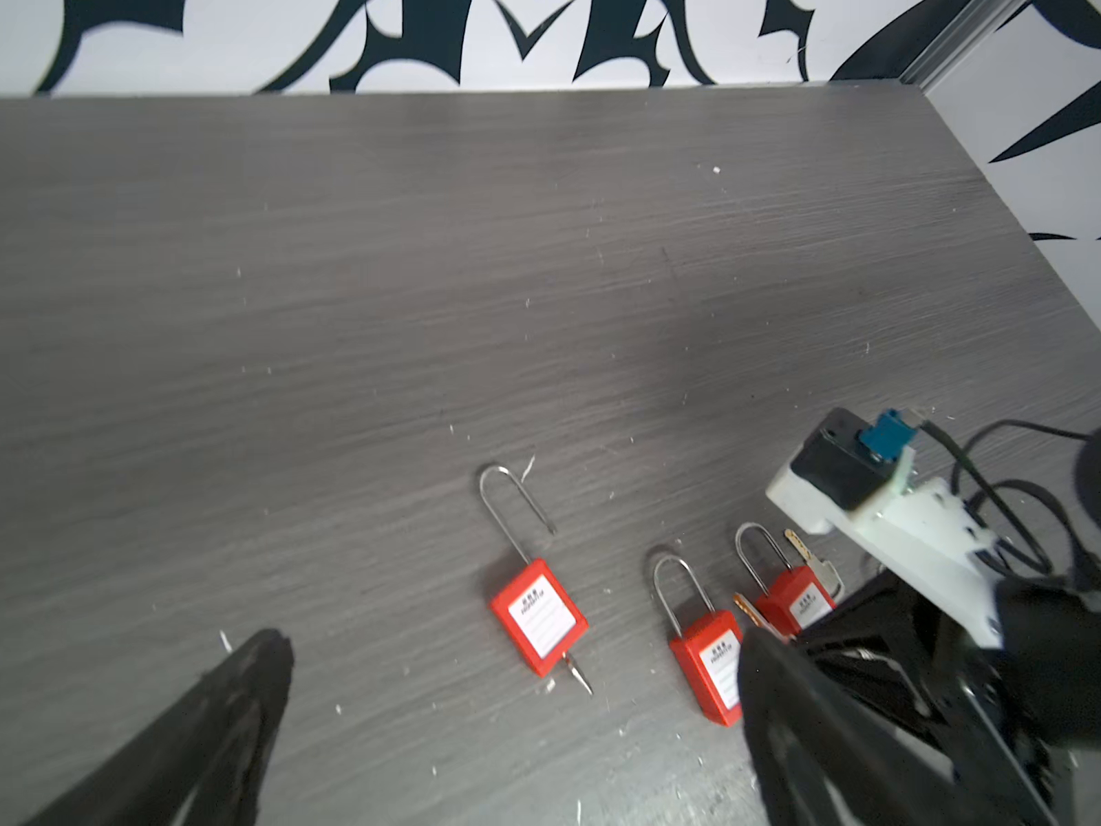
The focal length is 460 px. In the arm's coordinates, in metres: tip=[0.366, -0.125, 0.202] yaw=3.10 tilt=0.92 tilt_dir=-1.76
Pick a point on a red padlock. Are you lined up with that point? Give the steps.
Red padlock: at (707, 646)
Where the gripper would land, going straight down: (438, 641)
Error right in the image ≈ 0.157 m
Error up in the image ≈ -0.004 m
Image right, in the arm's axes = (cos(yaw), sin(yaw)) = (cos(3.10), sin(3.10)) = (-0.999, 0.042)
Image up, in the arm's axes = (-sin(yaw), cos(yaw)) = (-0.042, -0.999)
Move = error right * image right + error up * image up = 0.157 * (-0.999, 0.042) + (-0.004) * (-0.042, -0.999) = (-0.157, 0.011) m
Goal = tip + move = (0.366, -0.125) + (-0.157, 0.011) = (0.209, -0.114) m
Length of the move = sqrt((-0.157)^2 + 0.011^2) = 0.157 m
Lined up (within 0.02 m)? 0.157 >= 0.02, so no
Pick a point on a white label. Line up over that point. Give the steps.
White label: at (538, 609)
Where the gripper would land, going straight down: (438, 641)
Error right in the image ≈ 0.053 m
Error up in the image ≈ 0.015 m
Image right, in the arm's axes = (cos(yaw), sin(yaw)) = (cos(3.10), sin(3.10)) = (-0.999, 0.042)
Image up, in the arm's axes = (-sin(yaw), cos(yaw)) = (-0.042, -0.999)
Move = error right * image right + error up * image up = 0.053 * (-0.999, 0.042) + 0.015 * (-0.042, -0.999) = (-0.054, -0.013) m
Goal = tip + move = (0.366, -0.125) + (-0.054, -0.013) = (0.312, -0.138) m
Length of the move = sqrt((-0.054)^2 + (-0.013)^2) = 0.056 m
Lined up to begin with (within 0.02 m)? 0.056 >= 0.02, so no
